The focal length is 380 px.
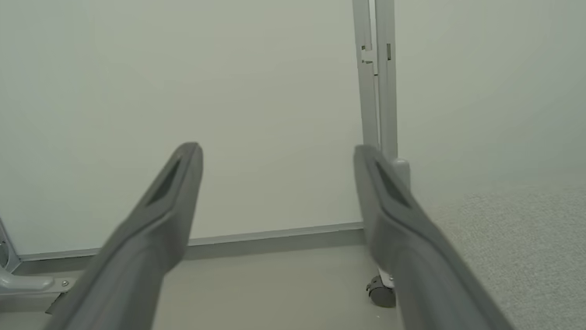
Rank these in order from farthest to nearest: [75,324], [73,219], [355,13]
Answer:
[73,219]
[355,13]
[75,324]

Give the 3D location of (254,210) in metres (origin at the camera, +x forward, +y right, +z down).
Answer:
(0.940, -0.094, 0.110)

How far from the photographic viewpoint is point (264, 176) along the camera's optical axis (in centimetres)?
90.1

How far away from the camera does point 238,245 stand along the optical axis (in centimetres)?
103.0

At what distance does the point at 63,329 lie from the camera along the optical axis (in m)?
0.062

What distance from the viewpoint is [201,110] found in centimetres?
83.2

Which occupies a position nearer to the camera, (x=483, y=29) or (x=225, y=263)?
(x=483, y=29)

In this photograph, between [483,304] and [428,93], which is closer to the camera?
[483,304]

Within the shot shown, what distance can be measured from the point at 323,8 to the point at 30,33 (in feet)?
2.059

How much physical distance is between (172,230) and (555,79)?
0.921 metres

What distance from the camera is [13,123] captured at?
2.746 ft

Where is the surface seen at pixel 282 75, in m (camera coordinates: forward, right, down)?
(0.801, -0.021, -0.189)

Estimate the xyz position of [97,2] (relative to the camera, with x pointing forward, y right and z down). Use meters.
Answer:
(0.728, -0.404, -0.334)

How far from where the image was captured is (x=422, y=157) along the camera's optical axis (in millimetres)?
876

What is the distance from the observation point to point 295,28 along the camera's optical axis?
0.760 metres

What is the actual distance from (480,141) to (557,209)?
0.434m

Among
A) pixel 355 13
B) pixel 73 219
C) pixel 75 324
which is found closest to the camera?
pixel 75 324

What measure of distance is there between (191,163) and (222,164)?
0.800m

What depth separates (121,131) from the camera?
85.1 centimetres

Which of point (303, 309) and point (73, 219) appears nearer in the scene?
point (303, 309)

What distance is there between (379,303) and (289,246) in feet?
0.915

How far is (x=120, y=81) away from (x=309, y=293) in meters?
0.624

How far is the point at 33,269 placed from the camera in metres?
1.017
